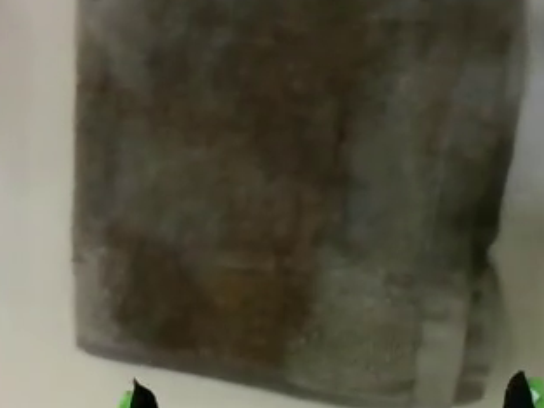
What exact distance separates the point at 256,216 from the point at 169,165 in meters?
0.038

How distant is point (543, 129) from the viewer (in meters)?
0.192

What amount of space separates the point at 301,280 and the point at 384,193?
42mm

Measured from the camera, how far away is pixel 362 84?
199 millimetres

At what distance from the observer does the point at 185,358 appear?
239 mm

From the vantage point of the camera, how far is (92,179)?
24.2cm

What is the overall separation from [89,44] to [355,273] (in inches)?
5.16

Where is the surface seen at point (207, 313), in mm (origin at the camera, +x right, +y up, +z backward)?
(-24, -40, -231)

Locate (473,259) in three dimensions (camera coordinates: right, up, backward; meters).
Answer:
(0.064, -0.018, -0.193)

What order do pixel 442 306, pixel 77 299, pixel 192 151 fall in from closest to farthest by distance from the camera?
1. pixel 442 306
2. pixel 192 151
3. pixel 77 299

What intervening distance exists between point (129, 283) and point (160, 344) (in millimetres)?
26

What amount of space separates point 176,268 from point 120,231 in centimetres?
2.7

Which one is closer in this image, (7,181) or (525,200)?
(525,200)

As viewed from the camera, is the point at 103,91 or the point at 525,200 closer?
the point at 525,200

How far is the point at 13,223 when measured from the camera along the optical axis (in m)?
0.271

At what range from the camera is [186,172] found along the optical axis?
0.227 metres

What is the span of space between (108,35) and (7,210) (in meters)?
0.097

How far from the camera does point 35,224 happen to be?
0.875 feet

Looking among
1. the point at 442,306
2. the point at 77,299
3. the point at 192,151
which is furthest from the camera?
the point at 77,299

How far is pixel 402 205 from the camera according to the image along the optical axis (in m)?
0.199

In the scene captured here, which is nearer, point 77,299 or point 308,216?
point 308,216

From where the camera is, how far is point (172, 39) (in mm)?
219

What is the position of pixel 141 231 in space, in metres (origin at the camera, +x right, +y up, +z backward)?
(-0.049, -0.010, -0.236)
